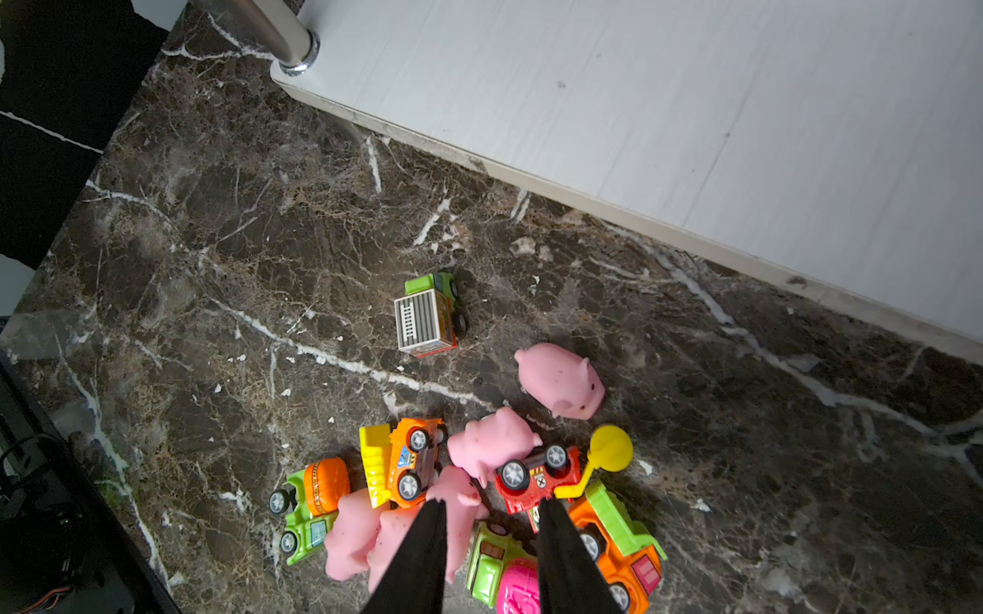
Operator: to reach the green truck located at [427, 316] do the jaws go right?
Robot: No.
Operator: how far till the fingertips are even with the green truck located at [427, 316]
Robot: Around 10.9 centimetres.
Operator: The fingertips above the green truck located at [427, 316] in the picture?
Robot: No.
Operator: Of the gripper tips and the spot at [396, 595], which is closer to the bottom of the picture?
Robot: The spot at [396, 595].
